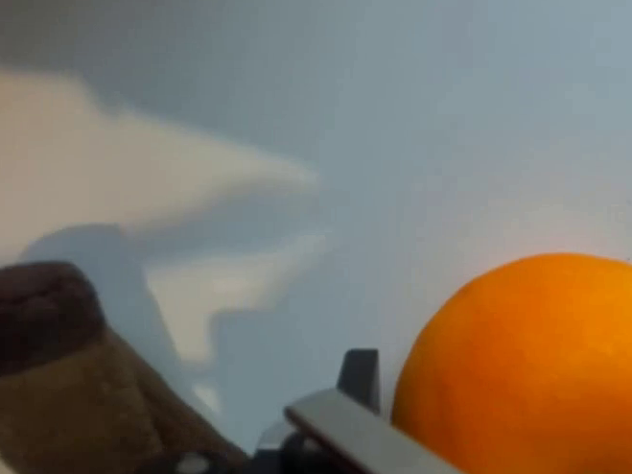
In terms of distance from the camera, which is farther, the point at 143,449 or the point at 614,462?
the point at 143,449

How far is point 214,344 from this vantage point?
0.19 m

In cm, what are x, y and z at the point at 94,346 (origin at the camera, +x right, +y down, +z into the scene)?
(-4.3, 2.2, 14.5)

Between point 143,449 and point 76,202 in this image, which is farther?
point 76,202

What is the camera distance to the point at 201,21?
16.8cm

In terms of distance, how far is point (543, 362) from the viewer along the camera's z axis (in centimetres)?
12.6

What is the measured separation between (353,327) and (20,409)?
0.253ft

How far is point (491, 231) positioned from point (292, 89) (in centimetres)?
5.8

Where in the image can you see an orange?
(571, 362)

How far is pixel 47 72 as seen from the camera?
176 mm

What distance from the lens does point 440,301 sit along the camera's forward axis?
178mm

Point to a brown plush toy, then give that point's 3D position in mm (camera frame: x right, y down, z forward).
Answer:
(44, 391), at (-51, 30, 142)

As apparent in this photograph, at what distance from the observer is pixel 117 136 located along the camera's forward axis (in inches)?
7.01

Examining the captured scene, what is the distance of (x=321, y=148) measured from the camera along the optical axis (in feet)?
0.56

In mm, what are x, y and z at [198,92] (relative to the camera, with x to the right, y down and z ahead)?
(-27, -33, 173)

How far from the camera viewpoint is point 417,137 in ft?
0.55

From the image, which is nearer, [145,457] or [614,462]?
[614,462]

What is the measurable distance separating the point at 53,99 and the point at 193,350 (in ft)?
0.23

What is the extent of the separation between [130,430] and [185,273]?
45 millimetres
